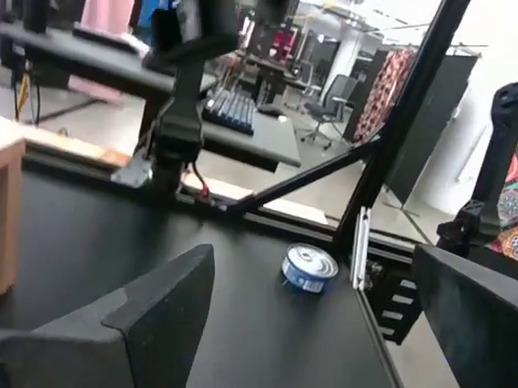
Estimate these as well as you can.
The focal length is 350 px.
Question: Project the fingertip-to-blue albacore tin at 310,267 vector onto the approach axis: how long is it in centimeters? Return JSON.
Answer: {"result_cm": 37.0}

